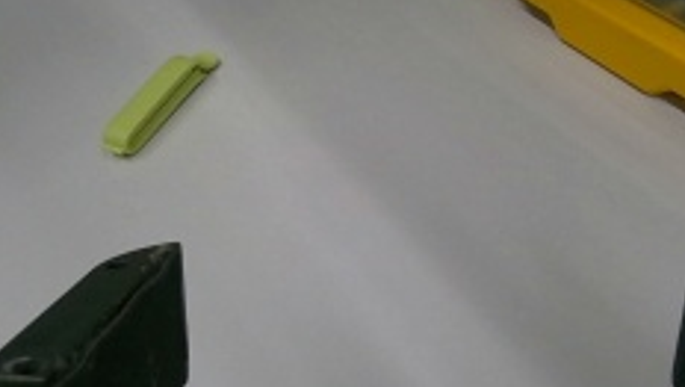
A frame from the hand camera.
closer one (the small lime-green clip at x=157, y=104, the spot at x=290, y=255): The spot at x=290, y=255
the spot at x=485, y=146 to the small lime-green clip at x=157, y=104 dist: 135 mm
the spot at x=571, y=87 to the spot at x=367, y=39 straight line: 94 mm
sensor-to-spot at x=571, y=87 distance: 263 mm
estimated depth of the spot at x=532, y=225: 220 mm
